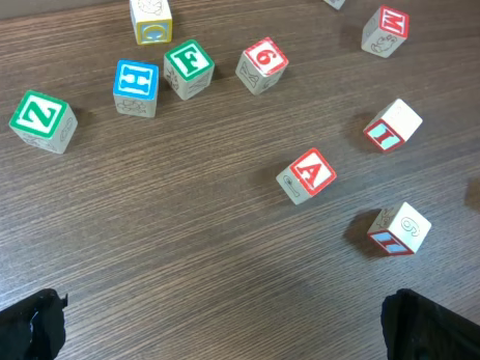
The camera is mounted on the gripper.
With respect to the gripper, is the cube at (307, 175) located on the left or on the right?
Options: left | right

right

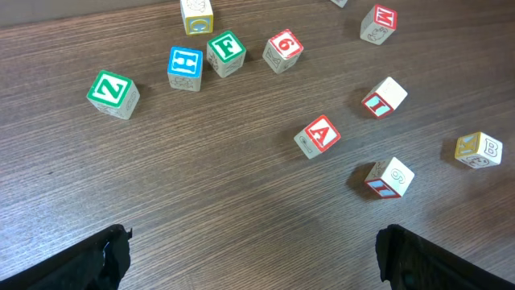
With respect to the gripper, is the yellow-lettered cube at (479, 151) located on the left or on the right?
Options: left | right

right

